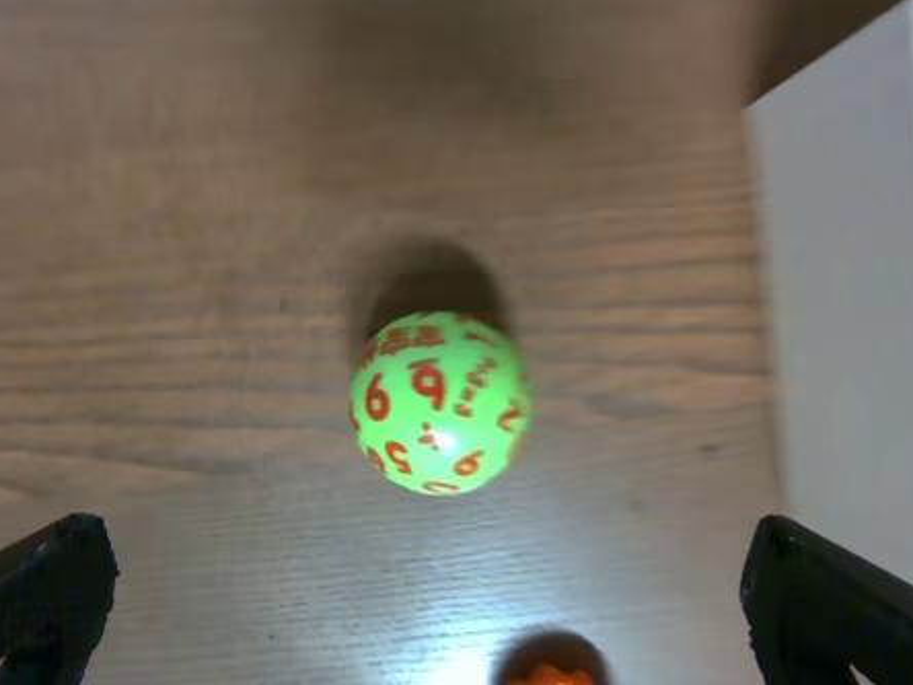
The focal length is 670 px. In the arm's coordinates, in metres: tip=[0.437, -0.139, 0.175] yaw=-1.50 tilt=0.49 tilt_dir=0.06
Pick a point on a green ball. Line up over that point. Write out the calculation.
Green ball: at (441, 393)
Where the gripper would land: (410, 431)
Error right in the picture: about 0.010 m
Error up in the picture: about 0.012 m
Picture right, in the arm's axes = (cos(yaw), sin(yaw)) = (cos(-1.50), sin(-1.50)) = (0.071, -0.997)
Picture up, in the arm's axes = (-sin(yaw), cos(yaw)) = (0.997, 0.071)
Move = error right * picture right + error up * picture up = 0.010 * (0.071, -0.997) + 0.012 * (0.997, 0.071) = (0.013, -0.009) m
Goal = tip + move = (0.437, -0.139) + (0.013, -0.009) = (0.450, -0.148) m
Distance to move = sqrt(0.013^2 + (-0.009)^2) = 0.016 m
Lined up before moving (within 0.02 m)? 0.016 < 0.02, so yes
